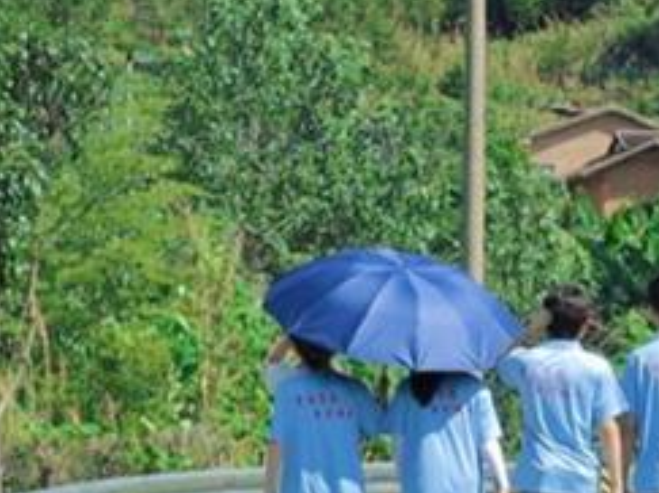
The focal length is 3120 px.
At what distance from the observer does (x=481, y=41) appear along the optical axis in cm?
2654

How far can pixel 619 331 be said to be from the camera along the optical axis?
2167 inches

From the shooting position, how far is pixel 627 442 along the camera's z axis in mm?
14193

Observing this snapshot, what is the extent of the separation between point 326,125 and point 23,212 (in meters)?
44.6

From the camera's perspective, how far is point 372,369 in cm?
3278

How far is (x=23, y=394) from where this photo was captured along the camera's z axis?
1142 inches

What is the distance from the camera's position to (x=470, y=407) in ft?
47.2

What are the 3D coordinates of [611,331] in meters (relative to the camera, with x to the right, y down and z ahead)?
(4.93, 1.49, 54.43)

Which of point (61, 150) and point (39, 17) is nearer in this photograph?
point (39, 17)

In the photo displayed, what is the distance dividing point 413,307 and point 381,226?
46.1 meters

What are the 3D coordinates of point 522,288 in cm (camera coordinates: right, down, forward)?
(344, 75, 5561)

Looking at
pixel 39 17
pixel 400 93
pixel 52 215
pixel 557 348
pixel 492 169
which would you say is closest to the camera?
pixel 557 348

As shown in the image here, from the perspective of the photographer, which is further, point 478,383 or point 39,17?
point 39,17

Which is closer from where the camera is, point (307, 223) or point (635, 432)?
point (635, 432)

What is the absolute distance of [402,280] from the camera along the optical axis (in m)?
14.7

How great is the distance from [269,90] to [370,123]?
2312 millimetres

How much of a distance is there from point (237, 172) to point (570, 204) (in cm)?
889

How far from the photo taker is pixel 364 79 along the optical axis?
66561 millimetres

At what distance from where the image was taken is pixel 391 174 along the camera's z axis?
62022 millimetres

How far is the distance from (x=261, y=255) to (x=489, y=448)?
46.5 metres

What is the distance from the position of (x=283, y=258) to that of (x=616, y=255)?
7565 millimetres

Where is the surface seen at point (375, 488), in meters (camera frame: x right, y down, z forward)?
(0.38, 2.03, 26.03)

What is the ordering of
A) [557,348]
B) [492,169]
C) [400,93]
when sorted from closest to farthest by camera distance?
[557,348] → [492,169] → [400,93]
